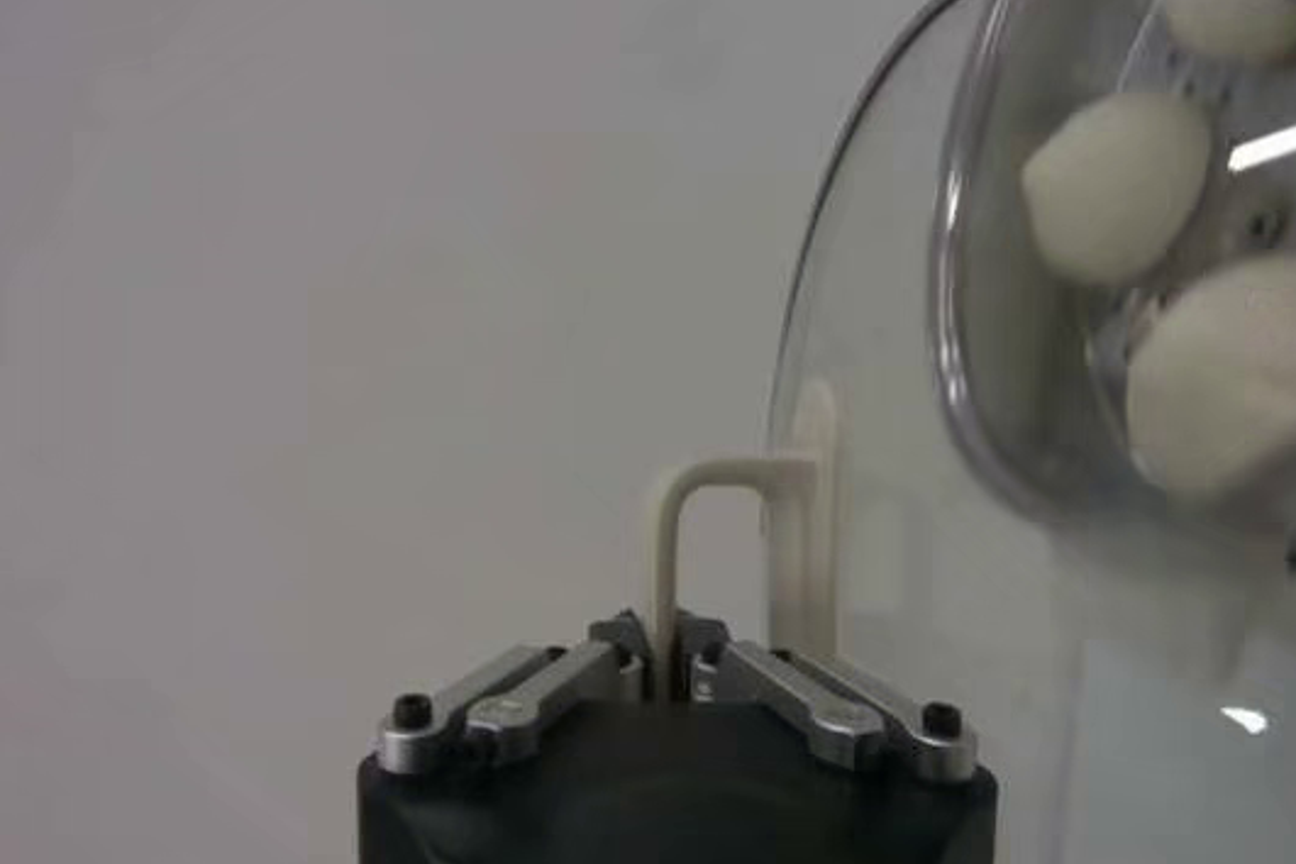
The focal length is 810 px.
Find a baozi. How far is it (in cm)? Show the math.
Location: (1114, 186)
Endpoints: (1062, 126), (1174, 238)
Apparent span = sqrt((1174 - 1062)^2 + (238 - 126)^2) = 158 px
Real span: about 6.4 cm
Depth = focal length * real span / apparent span = 810 * 6.4 / 158 = 32.8 cm
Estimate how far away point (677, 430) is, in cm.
54.6
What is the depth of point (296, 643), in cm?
53.2
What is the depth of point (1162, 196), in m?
0.30
